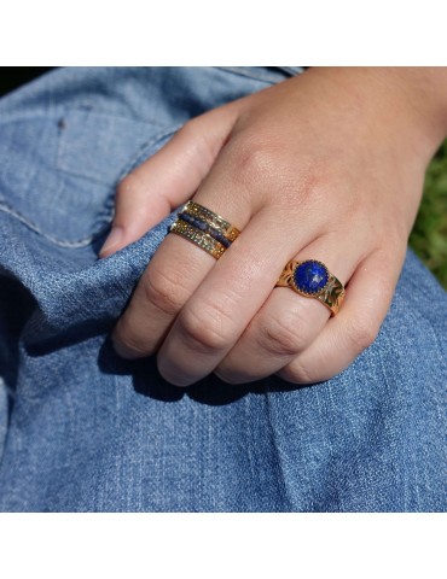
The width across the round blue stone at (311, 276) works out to 1 centimetre.
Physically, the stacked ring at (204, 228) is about 2 centimetres in length.
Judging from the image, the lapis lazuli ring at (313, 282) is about 2 centimetres long.
